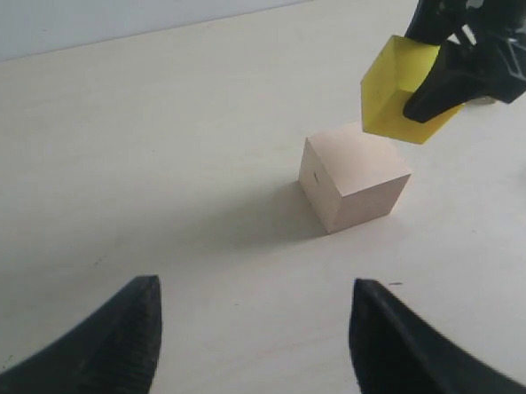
**Question:** What forward advance puts the fingertips level with the yellow cube at (403, 64)?
**Answer:** Approximately 0.240 m

**Question:** What's the image-vertical offset of the yellow cube at (403, 64) from the gripper's line in the wrist camera?
**Answer:** 0.047 m up

**Question:** How far laterally do the gripper fingers have to travel to be aligned with the yellow cube at (403, 64)?
**Answer:** 0.108 m to the right

**Question:** Left of the end effector or right of it, where's the small wooden cube at (353, 173)?
**Answer:** Right

**Question:** How far must I push the gripper forward so the fingertips line up with the small wooden cube at (353, 173)?
**Answer:** Approximately 0.305 m

